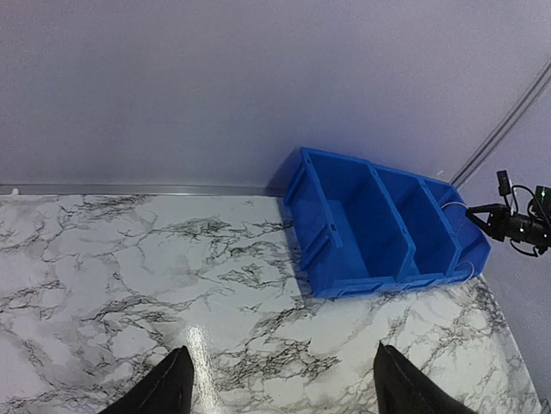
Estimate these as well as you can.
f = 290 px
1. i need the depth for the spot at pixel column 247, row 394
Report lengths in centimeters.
31.6 cm.
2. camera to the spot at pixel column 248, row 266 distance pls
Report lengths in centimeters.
44.2 cm.
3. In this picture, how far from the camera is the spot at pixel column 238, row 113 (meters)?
0.422 m.
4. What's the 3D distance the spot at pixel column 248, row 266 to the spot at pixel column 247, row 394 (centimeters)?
19.3 cm.
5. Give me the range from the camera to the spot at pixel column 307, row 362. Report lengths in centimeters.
37.1 cm.
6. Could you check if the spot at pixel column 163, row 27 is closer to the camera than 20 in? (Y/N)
Y.
